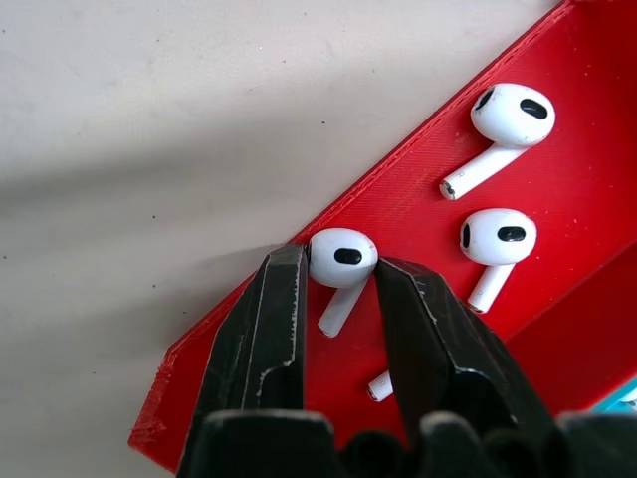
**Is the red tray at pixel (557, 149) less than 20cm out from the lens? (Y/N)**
Y

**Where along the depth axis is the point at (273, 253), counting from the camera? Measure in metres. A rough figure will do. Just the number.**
0.09

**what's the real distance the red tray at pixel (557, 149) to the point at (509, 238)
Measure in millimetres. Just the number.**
29

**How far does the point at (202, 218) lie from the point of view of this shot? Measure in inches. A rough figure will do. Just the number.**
4

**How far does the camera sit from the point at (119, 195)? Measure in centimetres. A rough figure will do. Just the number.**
9

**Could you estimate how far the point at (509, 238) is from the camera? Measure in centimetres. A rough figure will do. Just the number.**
10

